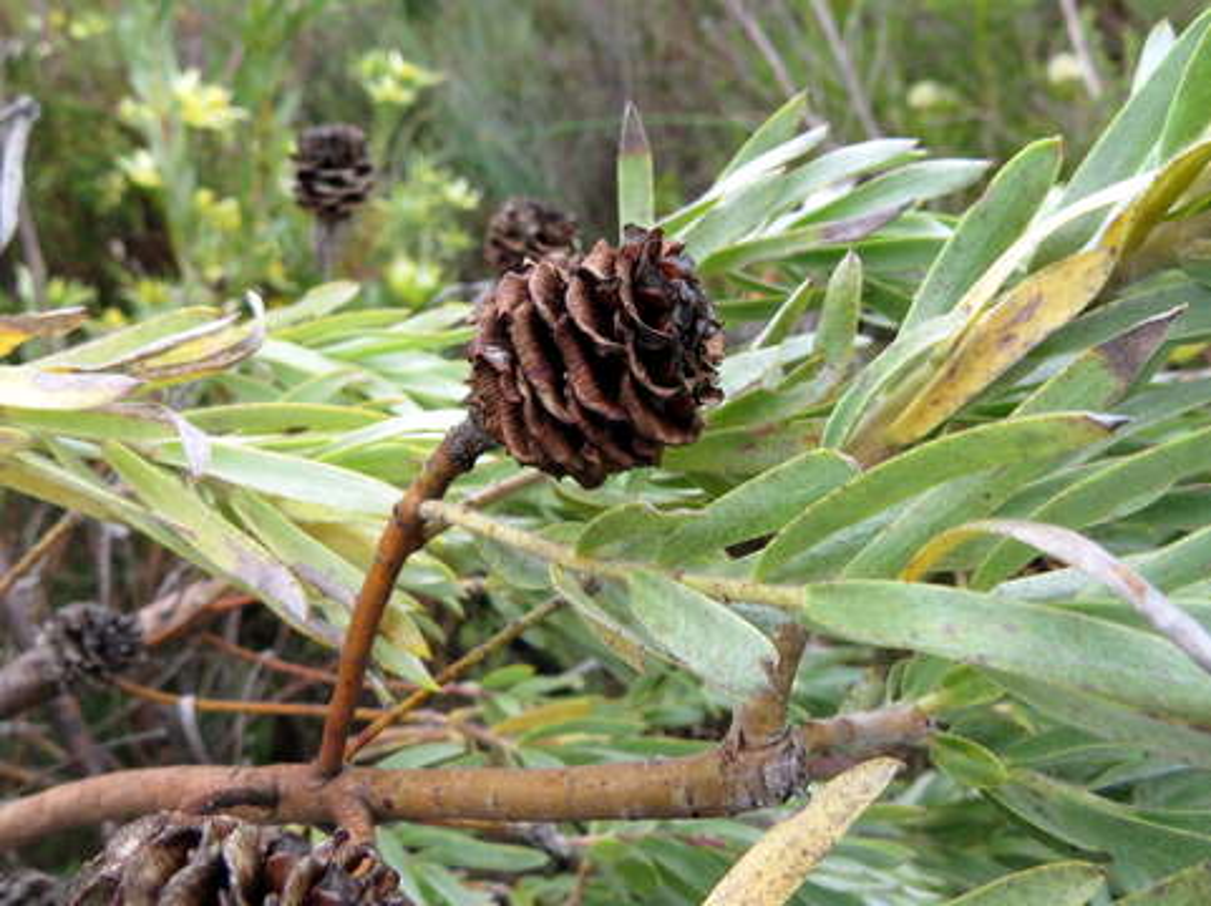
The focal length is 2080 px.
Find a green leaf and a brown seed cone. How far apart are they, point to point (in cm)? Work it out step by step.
Green leaf: pixel (925, 476), depth ≈ 25.5 cm
Brown seed cone: pixel (597, 358), depth ≈ 28.0 cm
Offset in the image plane ≈ 4.3 cm
Depth offset = 28.0 - 25.5 = 2.5 cm
Distance = √(offset in the image plane² + depth offset²) = √(4.3² + 2.5²) = 5.0 cm
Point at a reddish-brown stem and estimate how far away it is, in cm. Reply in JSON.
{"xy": [386, 577], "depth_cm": 29.5}
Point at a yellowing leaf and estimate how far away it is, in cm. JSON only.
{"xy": [1003, 338], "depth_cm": 26.7}
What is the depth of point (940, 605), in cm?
24.6
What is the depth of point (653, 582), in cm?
27.7
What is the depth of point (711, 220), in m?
0.325
